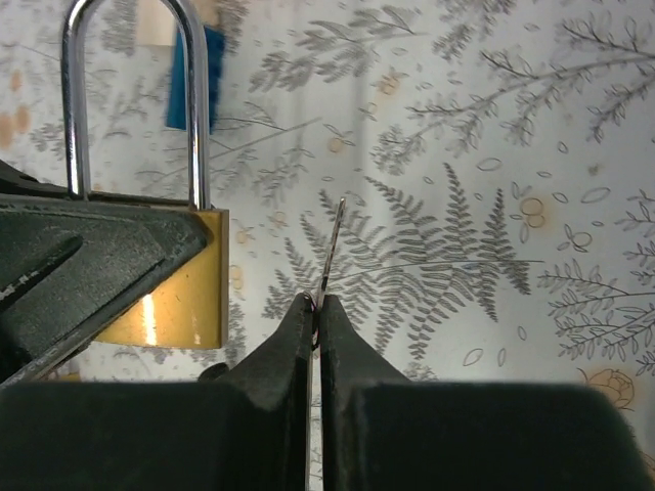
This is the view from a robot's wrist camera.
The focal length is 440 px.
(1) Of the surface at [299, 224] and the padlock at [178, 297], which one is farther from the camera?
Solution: the surface at [299, 224]
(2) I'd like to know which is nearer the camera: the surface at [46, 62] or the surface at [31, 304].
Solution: the surface at [31, 304]
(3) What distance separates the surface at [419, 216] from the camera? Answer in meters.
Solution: 0.225 m
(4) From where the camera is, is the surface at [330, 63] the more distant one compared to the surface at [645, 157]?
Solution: yes
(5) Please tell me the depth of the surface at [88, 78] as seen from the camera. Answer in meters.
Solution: 0.363 m
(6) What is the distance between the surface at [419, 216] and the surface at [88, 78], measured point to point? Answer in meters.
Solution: 0.308 m
